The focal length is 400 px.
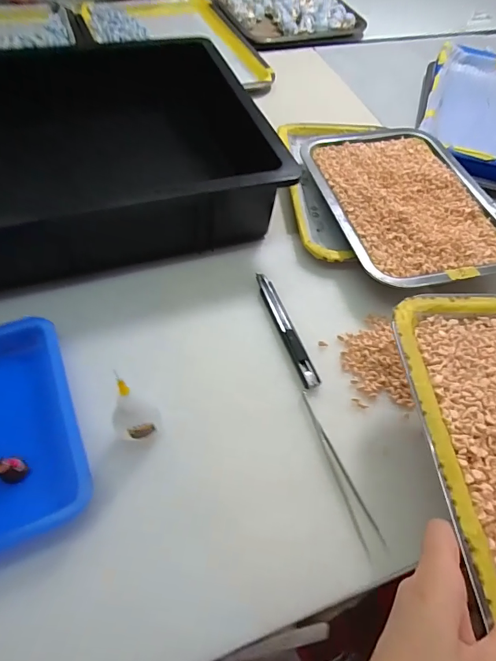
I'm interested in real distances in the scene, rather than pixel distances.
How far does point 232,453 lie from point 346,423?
100 millimetres

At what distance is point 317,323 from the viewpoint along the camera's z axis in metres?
0.398

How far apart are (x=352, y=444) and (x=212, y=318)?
0.576 ft

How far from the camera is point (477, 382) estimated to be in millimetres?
282

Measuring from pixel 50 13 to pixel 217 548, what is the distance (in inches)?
35.34

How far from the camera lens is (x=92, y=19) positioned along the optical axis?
70.9 centimetres

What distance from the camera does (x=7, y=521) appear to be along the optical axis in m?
0.271

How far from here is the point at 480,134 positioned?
586 mm

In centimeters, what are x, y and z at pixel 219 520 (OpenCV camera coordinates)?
(-2.2, 14.7, 30.9)

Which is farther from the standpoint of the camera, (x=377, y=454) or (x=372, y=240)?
(x=372, y=240)

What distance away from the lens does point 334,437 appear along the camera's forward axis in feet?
1.080

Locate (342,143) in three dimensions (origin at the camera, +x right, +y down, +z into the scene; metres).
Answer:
(0.124, -0.245, 0.523)

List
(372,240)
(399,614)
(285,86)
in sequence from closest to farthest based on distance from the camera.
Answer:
(399,614) → (372,240) → (285,86)

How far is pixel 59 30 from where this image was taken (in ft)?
2.242

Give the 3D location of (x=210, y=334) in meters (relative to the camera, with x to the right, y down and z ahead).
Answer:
(-0.037, 0.004, 0.386)

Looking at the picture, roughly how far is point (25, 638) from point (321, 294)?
0.360 meters

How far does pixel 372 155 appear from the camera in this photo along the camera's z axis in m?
0.505

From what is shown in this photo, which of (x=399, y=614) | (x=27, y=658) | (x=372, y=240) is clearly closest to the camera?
(x=399, y=614)

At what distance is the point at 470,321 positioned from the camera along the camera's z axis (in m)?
0.320

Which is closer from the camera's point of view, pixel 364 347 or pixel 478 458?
pixel 478 458

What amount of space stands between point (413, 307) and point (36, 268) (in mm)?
341

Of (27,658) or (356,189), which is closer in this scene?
(27,658)

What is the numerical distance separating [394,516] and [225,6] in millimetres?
908
